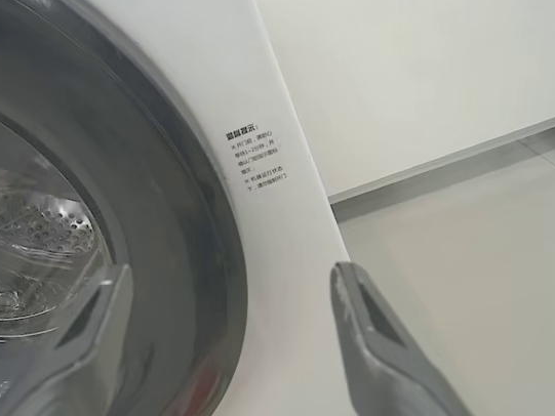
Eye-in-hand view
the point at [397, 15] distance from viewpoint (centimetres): 95.1
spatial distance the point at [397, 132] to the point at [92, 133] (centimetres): 82.3
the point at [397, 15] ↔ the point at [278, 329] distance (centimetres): 72.2
